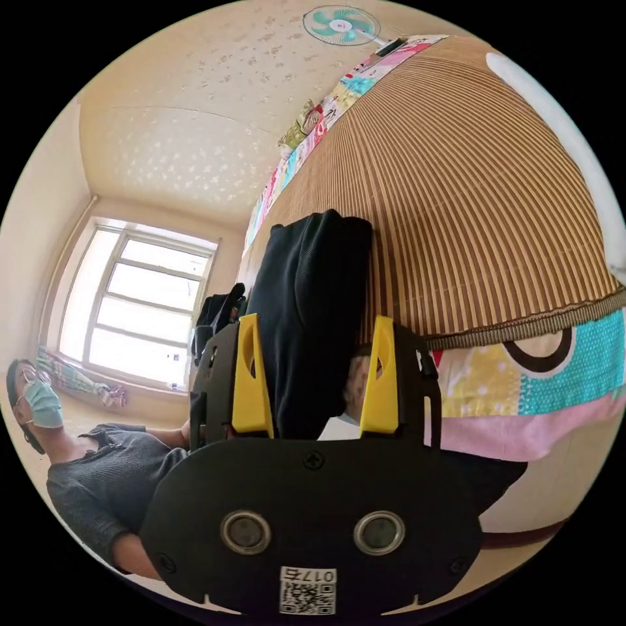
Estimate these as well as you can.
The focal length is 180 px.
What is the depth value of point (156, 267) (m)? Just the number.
1.88

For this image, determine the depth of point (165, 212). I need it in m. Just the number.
1.80

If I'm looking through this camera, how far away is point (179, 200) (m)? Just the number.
1.70

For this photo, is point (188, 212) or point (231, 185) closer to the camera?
point (231, 185)

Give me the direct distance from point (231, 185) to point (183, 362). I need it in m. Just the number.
2.18

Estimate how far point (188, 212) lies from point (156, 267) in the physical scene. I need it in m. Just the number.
0.87

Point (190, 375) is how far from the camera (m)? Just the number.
1.80

